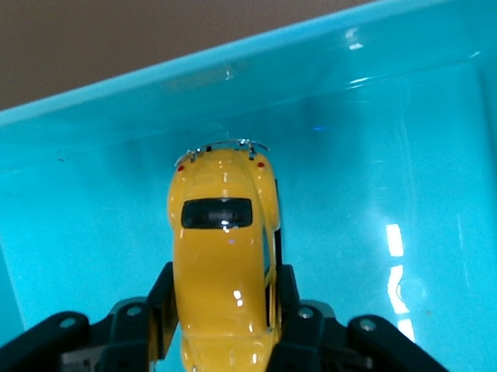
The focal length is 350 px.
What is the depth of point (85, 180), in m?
0.214
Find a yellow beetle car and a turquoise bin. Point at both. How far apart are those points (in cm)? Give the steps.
Yellow beetle car: at (222, 198), depth ≈ 13.3 cm
Turquoise bin: at (393, 107), depth ≈ 17.3 cm
Offset in the image plane ≈ 9.1 cm
Depth offset = 17.3 - 13.3 = 4.0 cm
Straight-line distance = √(offset in the image plane² + depth offset²) = √(9.1² + 4.0²) = 9.9 cm
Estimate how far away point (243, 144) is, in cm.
15.3
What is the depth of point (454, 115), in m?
0.168
